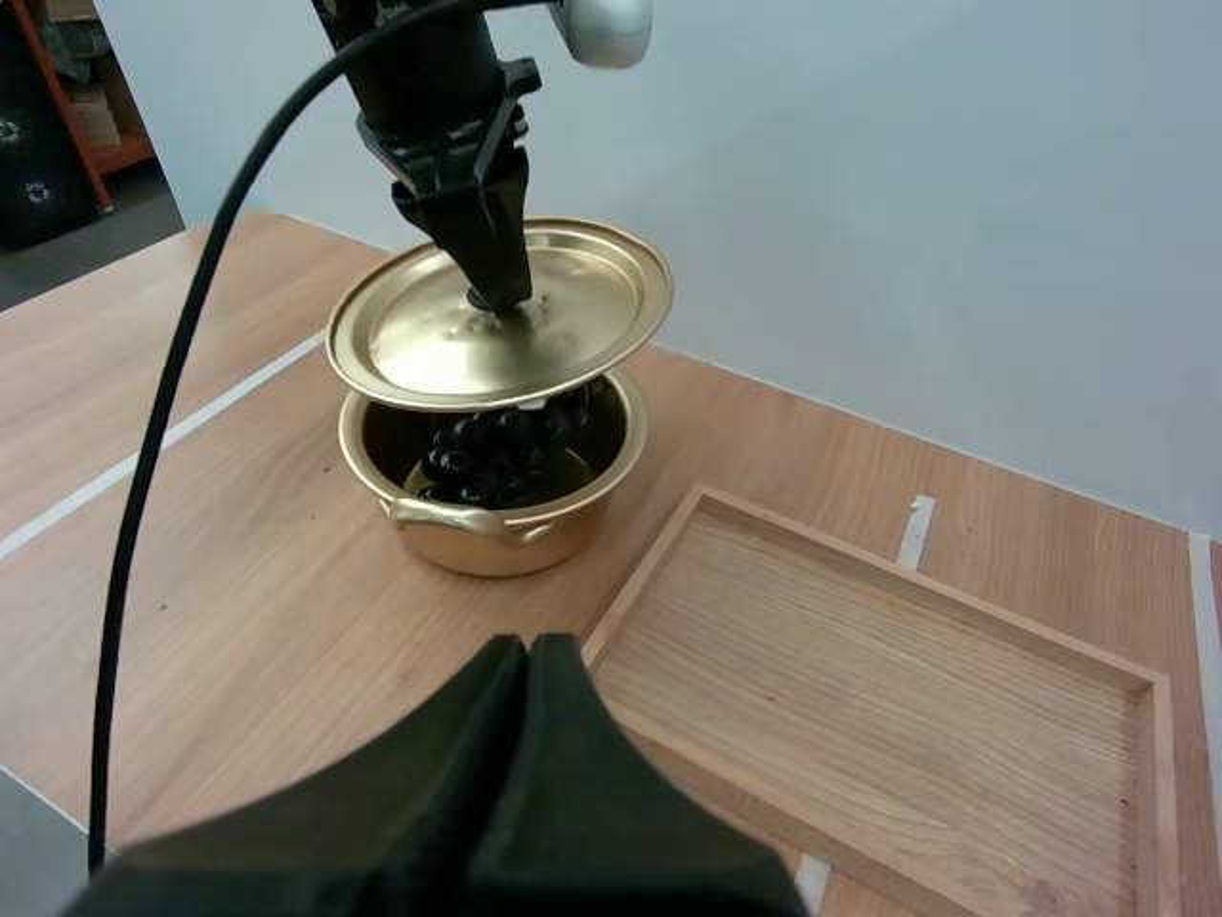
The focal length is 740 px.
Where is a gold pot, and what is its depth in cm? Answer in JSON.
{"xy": [384, 440], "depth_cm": 42.3}
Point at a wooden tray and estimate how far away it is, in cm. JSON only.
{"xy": [919, 736], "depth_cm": 35.0}
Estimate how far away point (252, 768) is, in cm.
32.6
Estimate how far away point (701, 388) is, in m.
0.55
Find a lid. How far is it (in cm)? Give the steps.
Position in the image: (409, 342)
Edges: (329, 358), (669, 276)
Apparent size = sqrt((669 - 329)^2 + (358 - 276)^2) = 350 px
Physical size ≈ 17.1 cm
Depth = focal length * physical size / apparent size = 740 * 17.1 / 350 = 36.2 cm
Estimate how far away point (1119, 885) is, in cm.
30.7
